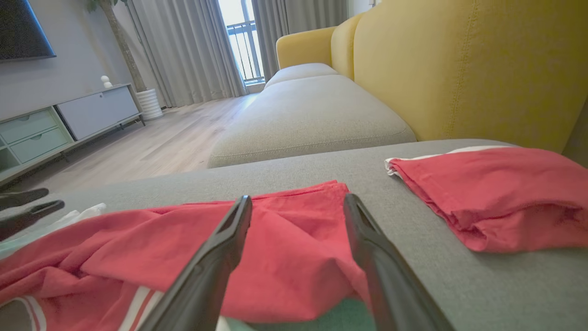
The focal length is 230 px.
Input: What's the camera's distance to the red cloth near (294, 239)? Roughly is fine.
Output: 16 cm.
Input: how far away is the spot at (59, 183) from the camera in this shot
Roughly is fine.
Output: Looks like 156 cm.
